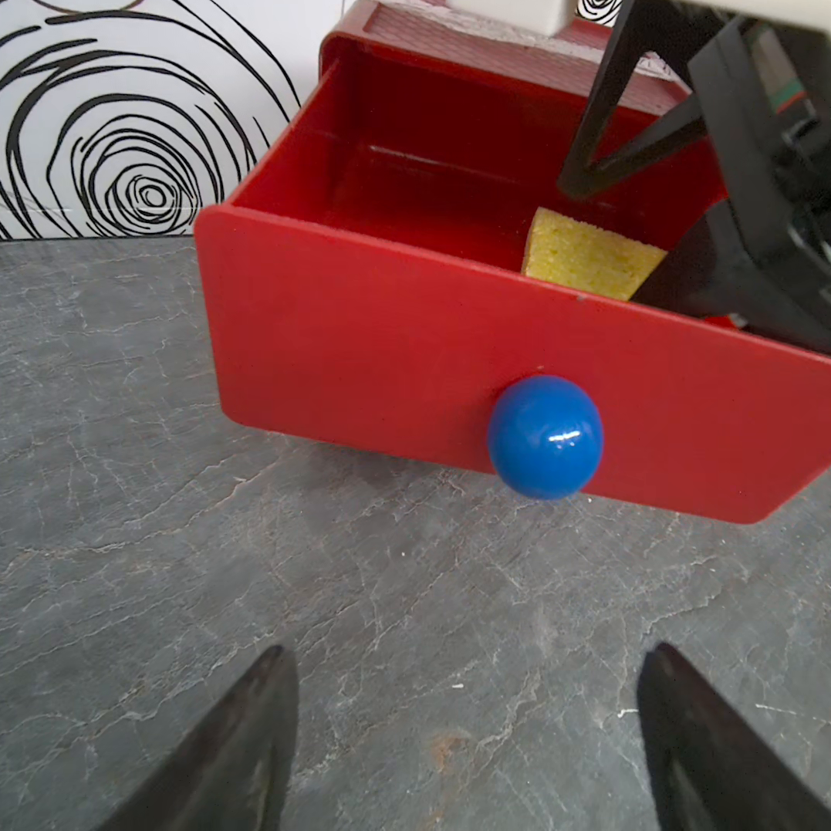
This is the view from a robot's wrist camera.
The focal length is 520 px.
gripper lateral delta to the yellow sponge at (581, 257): 52 millimetres to the right
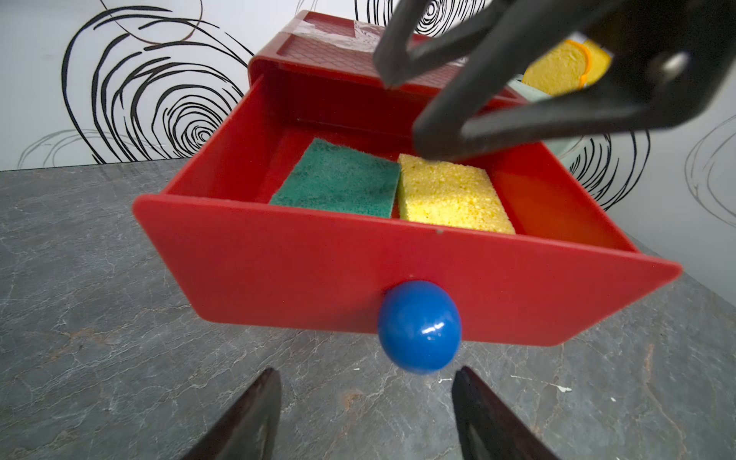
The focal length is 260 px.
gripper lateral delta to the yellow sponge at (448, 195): 55 millimetres to the right
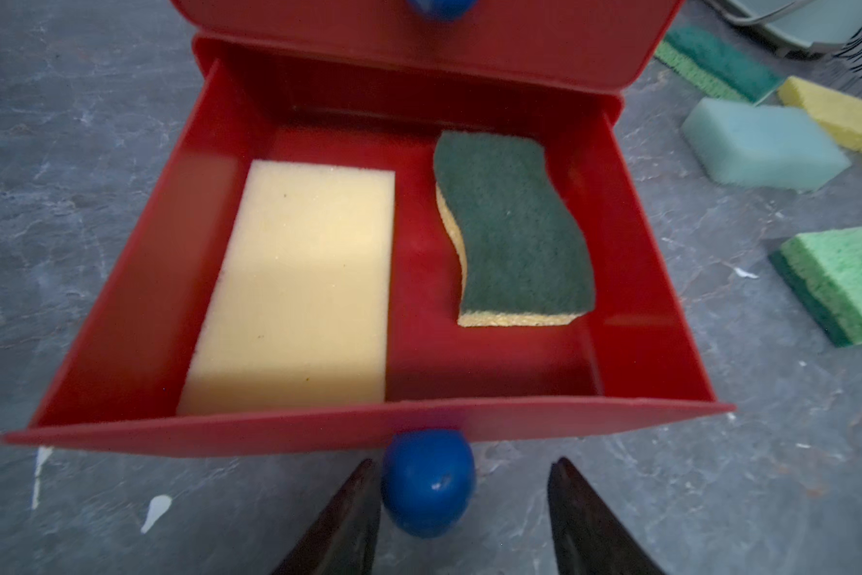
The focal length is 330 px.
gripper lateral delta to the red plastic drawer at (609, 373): 71 millimetres to the right
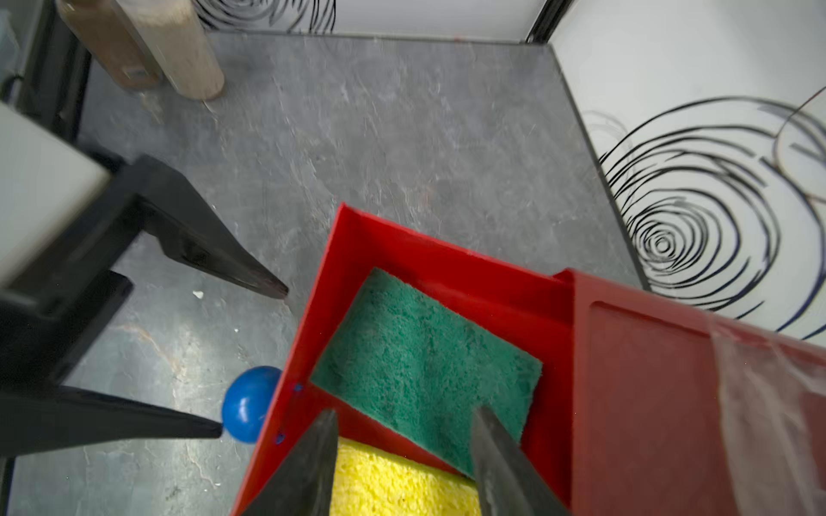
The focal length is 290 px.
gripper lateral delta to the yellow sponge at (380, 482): 13 millimetres to the left
